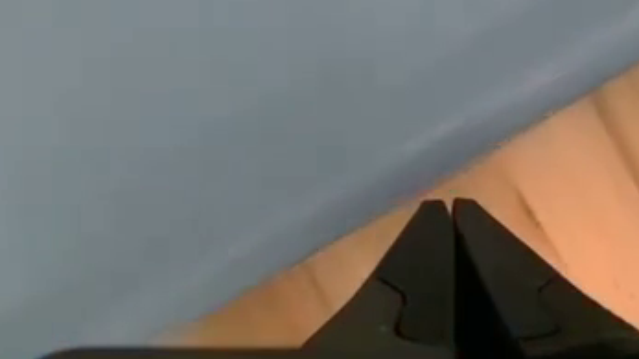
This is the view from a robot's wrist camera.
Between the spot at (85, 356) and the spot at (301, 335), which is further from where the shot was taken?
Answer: spot at (301, 335)
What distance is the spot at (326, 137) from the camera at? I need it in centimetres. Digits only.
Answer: 12.8
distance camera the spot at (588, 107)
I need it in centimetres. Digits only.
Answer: 12.2
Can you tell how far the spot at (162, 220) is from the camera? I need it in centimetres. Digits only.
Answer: 13.5
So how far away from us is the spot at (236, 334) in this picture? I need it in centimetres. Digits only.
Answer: 13.9
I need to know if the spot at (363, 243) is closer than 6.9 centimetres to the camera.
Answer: No
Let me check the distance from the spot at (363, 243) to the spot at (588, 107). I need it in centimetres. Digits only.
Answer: 5.6
